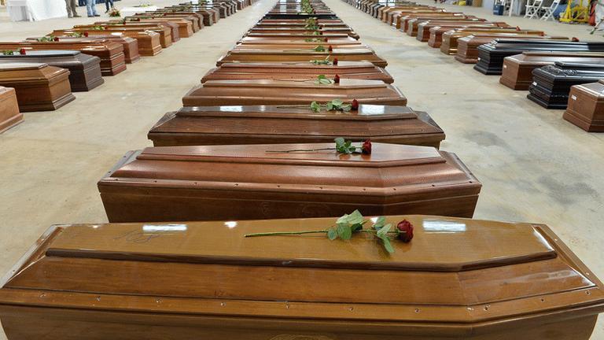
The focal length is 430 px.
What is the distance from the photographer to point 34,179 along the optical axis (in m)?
2.53

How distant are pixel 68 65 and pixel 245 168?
12.0ft

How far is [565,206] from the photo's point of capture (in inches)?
88.3

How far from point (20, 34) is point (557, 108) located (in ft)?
33.7

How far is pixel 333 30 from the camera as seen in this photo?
6363 mm

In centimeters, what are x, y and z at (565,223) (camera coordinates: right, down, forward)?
(128, 26, 208)

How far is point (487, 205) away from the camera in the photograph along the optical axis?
89.1 inches

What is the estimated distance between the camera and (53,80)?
3873mm

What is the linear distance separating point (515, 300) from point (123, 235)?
1.08 meters

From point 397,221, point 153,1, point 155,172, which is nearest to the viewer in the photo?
point 397,221

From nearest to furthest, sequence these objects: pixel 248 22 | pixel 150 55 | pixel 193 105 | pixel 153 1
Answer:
pixel 193 105
pixel 150 55
pixel 248 22
pixel 153 1

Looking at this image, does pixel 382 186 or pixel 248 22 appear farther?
pixel 248 22

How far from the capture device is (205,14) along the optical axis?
10.7 metres

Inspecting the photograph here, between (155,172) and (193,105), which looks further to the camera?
(193,105)

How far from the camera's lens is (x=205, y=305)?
102 cm

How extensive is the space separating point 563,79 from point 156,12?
945cm

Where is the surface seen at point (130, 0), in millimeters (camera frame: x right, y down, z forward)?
(-8373, -8258, 20828)

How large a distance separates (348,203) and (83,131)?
265 centimetres

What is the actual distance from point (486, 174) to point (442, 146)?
18.7 inches

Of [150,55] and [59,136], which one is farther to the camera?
[150,55]

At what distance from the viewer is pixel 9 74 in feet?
12.2

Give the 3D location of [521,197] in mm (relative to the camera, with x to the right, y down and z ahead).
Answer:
(1204, 153, 2342)

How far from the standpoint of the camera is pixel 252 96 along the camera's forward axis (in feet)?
9.02
